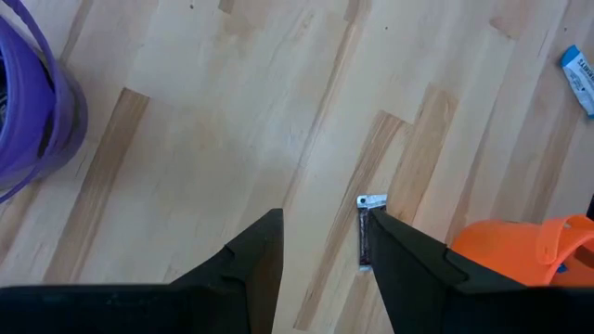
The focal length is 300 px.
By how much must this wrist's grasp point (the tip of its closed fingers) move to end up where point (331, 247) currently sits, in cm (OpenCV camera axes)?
(2.2, 5.8, 19.2)

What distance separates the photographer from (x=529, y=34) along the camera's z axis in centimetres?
34.3

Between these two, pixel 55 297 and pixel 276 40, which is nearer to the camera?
pixel 55 297

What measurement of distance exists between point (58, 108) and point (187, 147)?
10.2 cm

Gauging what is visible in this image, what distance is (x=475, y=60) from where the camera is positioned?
0.33m

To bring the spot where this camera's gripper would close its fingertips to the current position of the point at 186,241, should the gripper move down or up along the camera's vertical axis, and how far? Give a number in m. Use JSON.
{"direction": "down", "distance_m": 0.045}

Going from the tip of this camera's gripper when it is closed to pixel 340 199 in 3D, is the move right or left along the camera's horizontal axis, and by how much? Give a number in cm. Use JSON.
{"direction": "right", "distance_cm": 3.0}

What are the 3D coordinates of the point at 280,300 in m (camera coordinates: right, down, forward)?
(-0.018, 0.127, 0.292)

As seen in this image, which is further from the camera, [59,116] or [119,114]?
[119,114]

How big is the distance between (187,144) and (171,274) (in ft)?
0.38

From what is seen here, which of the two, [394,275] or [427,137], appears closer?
[394,275]

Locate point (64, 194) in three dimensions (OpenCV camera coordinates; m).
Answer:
(-0.193, 0.020, 0.244)

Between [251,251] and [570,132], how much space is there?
0.46 m

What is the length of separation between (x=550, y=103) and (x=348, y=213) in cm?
28.5

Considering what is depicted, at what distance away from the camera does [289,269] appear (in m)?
0.29

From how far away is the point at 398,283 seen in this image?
0.263ft

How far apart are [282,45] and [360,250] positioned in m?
0.21

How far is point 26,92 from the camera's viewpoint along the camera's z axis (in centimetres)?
14.7

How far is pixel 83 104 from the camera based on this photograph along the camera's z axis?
236mm

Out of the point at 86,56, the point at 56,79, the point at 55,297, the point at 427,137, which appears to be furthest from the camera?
the point at 427,137

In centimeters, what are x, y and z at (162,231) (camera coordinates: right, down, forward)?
(-12.0, 5.4, 26.3)

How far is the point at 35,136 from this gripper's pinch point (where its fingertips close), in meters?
0.17

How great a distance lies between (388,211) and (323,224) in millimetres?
72

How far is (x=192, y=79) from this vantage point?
10.31 inches

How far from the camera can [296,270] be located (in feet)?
0.96

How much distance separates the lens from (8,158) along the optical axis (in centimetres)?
14.8

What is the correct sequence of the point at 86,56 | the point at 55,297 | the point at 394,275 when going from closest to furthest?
1. the point at 55,297
2. the point at 394,275
3. the point at 86,56
